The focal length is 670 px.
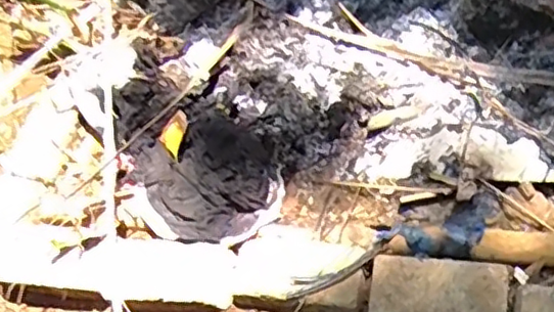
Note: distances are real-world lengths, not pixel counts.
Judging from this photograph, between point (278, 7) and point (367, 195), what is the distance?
53.3cm

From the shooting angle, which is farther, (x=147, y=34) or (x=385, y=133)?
(x=147, y=34)

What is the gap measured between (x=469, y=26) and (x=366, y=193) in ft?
1.471

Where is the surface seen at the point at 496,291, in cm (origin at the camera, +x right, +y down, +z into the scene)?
(33.7, 20.7, 99.4)

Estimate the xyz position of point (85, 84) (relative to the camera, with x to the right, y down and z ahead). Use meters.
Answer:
(-0.387, -0.143, 1.438)

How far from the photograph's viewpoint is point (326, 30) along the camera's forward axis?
148.0 centimetres

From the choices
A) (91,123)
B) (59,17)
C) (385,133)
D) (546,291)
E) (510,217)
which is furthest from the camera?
(59,17)

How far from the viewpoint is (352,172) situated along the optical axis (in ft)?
3.976

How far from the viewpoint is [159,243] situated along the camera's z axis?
3.871 feet

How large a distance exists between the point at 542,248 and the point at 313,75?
0.565 m

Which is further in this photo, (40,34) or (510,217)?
(40,34)

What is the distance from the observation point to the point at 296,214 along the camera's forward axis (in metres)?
1.181

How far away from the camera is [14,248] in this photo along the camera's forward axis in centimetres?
126.9

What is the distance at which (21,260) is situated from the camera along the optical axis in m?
1.249

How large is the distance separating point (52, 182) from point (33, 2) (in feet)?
1.985

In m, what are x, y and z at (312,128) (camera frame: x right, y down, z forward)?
(0.068, -0.051, 1.280)

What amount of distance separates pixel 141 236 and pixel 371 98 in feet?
1.651

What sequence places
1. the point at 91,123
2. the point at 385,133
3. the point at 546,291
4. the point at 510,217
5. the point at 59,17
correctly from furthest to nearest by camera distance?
the point at 59,17
the point at 91,123
the point at 385,133
the point at 510,217
the point at 546,291

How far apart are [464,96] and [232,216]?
0.493 meters

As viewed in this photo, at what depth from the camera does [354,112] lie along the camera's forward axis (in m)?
1.292

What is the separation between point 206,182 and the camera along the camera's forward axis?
4.030 feet

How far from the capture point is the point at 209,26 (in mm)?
1575

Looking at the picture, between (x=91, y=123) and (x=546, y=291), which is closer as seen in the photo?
(x=546, y=291)
